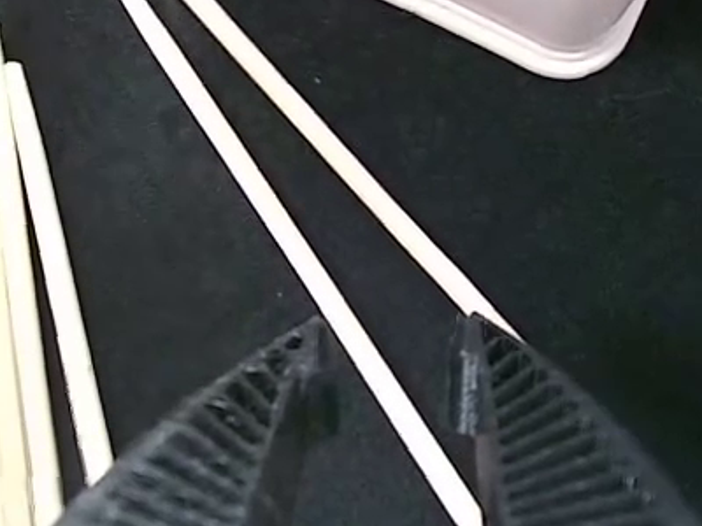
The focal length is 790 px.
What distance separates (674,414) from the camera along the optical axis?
0.181 metres

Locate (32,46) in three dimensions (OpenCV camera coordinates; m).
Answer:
(-0.080, -0.055, 0.208)

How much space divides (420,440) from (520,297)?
42 millimetres

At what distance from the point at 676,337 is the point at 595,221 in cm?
3.4

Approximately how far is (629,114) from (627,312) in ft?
0.171

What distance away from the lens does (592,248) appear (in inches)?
7.52

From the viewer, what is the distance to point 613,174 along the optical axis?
0.195 metres

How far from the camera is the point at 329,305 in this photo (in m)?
0.189

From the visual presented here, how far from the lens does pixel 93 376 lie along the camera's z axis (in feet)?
0.615

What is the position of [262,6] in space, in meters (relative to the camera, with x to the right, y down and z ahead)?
(-0.023, -0.067, 0.208)

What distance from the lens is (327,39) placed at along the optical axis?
8.10 inches

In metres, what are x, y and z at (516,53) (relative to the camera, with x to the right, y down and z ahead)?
(0.043, -0.054, 0.201)

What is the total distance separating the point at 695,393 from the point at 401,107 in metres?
0.100

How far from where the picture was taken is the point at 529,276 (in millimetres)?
190

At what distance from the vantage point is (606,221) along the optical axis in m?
0.193

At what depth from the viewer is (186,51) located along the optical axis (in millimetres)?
207

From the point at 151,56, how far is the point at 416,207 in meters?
0.078

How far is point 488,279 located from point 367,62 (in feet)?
0.212
